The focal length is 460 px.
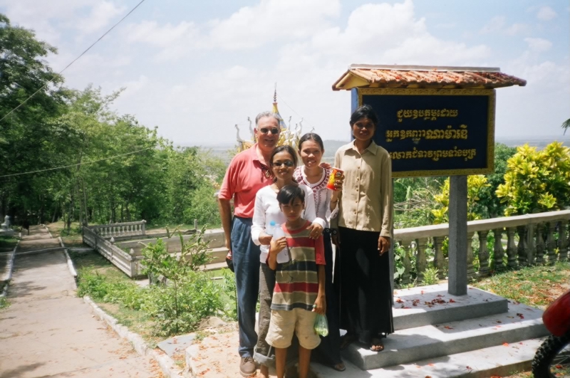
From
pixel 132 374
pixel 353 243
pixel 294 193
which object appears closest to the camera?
pixel 294 193

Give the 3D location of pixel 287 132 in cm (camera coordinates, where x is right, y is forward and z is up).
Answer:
(6, 1177, 146)

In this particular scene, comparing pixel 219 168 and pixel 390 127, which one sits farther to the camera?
pixel 219 168

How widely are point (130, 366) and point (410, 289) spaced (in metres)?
2.97

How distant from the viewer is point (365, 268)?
348 centimetres

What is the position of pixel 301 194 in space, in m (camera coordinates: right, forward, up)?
(0.10, 2.94, -0.04)

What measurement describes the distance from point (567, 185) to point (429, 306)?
470 centimetres

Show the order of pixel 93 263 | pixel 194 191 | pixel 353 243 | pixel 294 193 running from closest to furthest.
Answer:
1. pixel 294 193
2. pixel 353 243
3. pixel 93 263
4. pixel 194 191

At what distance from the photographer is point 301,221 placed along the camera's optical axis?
121 inches

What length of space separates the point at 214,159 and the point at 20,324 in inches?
1079

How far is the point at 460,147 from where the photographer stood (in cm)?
428

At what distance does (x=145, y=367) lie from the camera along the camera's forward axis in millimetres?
4527

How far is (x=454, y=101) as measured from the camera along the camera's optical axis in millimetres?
4191

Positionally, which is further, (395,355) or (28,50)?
(28,50)

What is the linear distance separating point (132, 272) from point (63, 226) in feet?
61.0

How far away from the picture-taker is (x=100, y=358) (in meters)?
5.42

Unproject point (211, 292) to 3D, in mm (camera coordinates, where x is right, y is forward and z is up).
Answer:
(-1000, 6230, -1411)

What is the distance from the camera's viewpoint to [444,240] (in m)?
6.61

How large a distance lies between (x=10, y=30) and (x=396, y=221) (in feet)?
58.3

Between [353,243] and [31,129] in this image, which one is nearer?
[353,243]

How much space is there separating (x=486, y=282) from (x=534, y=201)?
221 centimetres

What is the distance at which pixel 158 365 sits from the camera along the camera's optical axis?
4.48m

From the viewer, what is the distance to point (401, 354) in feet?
11.6
